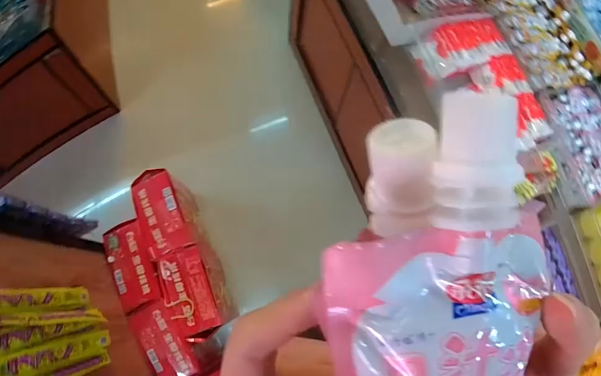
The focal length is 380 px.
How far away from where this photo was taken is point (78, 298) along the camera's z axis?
769 millimetres

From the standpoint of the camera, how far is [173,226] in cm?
114.8

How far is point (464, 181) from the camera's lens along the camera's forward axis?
0.068 meters

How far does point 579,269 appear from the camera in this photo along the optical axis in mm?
775

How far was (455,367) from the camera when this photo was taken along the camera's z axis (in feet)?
0.240

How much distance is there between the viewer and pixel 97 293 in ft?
3.454

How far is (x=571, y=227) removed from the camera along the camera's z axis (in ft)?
2.557

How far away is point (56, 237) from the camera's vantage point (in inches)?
41.27

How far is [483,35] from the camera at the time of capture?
0.787 m
